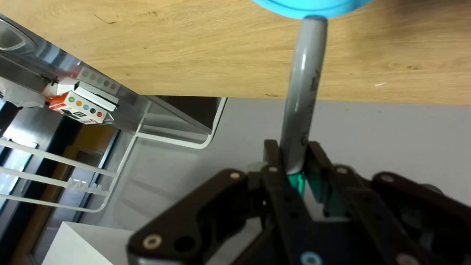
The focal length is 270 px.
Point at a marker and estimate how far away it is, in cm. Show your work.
Location: (306, 81)
Endpoints: (287, 93), (315, 98)
Apparent size = sqrt((315 - 287)**2 + (98 - 93)**2) = 28 px
Physical size ~ 1.4 cm
Distance = focal length * physical size / apparent size = 270 * 1.4 / 28 = 13.5 cm
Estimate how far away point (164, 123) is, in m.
1.30
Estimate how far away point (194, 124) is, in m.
1.04
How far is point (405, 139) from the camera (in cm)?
70.5
